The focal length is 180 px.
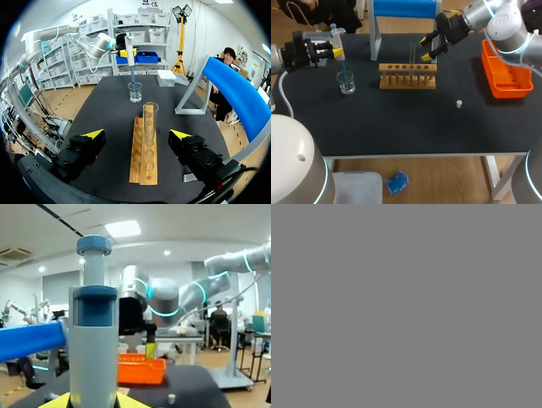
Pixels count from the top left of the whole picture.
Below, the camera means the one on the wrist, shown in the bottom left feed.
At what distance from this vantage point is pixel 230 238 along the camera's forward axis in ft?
12.105

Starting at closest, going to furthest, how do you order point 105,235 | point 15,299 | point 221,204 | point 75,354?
point 75,354 < point 221,204 < point 105,235 < point 15,299

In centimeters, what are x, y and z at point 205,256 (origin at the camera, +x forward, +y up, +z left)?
(497.3, 148.3, -213.6)

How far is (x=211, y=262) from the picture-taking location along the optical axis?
797mm

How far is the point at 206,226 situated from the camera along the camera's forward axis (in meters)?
3.209

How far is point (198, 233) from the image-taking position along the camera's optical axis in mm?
3601

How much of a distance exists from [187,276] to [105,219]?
3466 millimetres

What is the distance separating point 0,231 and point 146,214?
8.495 ft

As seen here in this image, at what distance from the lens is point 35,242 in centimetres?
324.2

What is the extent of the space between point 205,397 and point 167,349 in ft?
9.052

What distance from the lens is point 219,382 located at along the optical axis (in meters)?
2.142

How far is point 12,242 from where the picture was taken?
291.5 centimetres

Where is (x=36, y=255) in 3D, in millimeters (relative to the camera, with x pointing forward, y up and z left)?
(4031, 1386, 2458)

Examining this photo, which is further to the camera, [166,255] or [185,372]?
[166,255]

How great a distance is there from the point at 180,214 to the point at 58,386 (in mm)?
3134

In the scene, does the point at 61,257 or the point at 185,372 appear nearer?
the point at 185,372

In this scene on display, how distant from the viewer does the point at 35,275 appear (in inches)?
216.11
